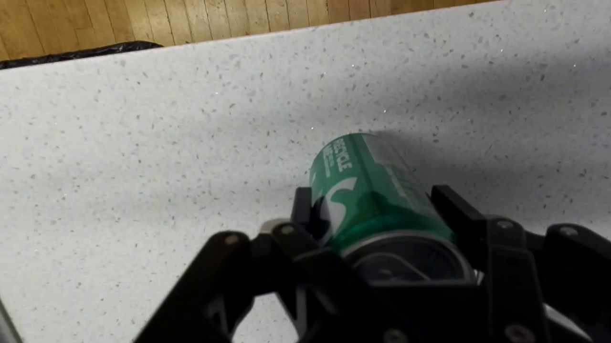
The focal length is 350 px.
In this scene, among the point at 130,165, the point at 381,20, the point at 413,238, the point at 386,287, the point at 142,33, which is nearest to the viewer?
the point at 386,287

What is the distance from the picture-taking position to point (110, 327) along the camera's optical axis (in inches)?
11.46

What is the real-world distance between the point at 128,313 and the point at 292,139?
0.659 feet

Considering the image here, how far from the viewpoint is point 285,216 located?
0.248m

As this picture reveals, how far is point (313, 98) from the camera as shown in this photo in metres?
0.218

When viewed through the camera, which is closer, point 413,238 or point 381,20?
point 413,238

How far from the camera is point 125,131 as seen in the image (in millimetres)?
232

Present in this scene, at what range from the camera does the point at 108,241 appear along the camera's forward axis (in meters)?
0.262

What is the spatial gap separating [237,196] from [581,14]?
23.2cm

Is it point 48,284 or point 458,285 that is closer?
point 458,285

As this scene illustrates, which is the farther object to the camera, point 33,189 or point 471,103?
point 33,189

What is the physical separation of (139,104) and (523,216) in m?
0.267

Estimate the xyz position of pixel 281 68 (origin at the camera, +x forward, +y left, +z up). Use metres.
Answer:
(0.213, 0.016, 0.063)

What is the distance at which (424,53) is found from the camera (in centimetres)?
20.6

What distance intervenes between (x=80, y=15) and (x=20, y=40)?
0.739ft

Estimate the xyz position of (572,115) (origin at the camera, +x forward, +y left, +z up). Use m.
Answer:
(0.214, -0.162, 0.035)

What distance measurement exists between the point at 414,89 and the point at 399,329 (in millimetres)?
171

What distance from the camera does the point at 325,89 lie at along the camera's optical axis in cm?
21.6

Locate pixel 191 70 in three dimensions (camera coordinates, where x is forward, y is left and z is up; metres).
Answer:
(0.216, 0.072, 0.063)

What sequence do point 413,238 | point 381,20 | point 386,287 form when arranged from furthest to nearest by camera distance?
point 381,20 > point 413,238 > point 386,287

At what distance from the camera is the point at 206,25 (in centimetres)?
102.4

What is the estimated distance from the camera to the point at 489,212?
240 mm

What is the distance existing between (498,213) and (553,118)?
0.227ft
